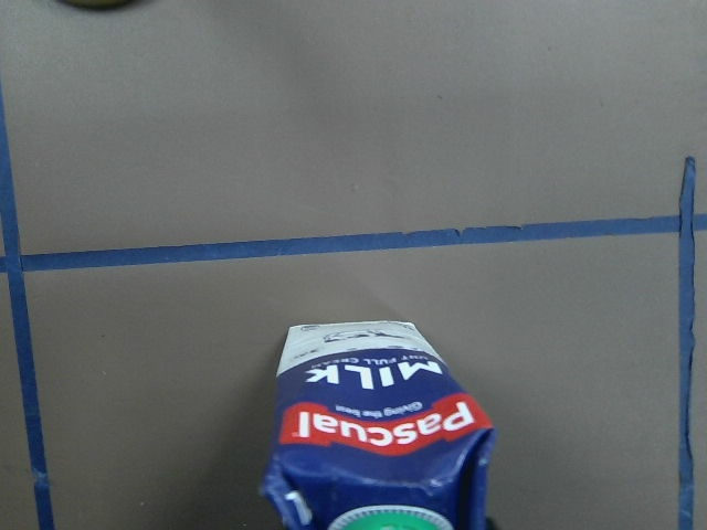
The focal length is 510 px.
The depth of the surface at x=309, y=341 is 247 millimeters.
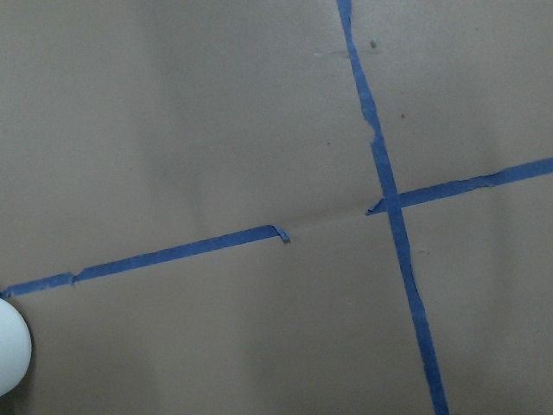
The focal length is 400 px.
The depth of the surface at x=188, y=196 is 317 millimeters.
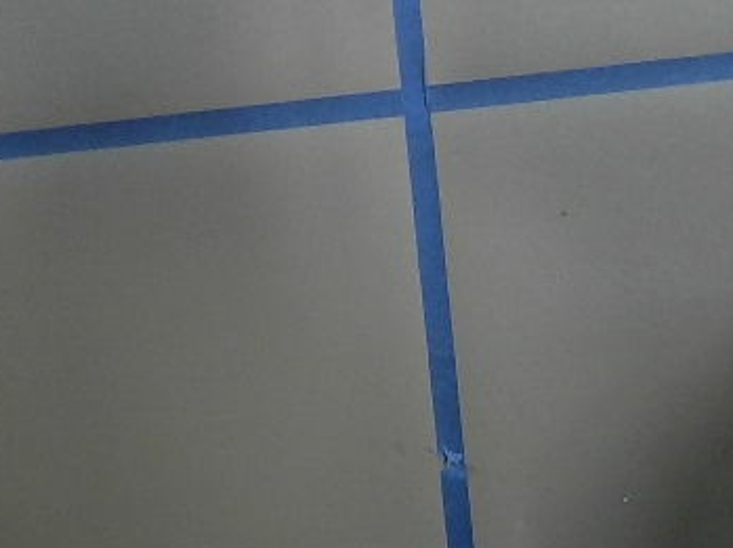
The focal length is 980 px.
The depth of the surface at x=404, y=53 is 351 millimeters.
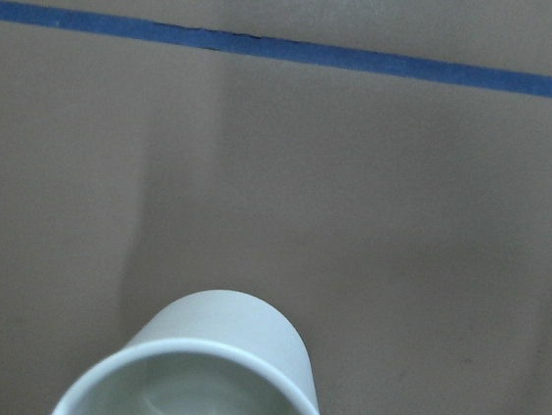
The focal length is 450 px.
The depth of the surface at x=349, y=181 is 223 millimeters.
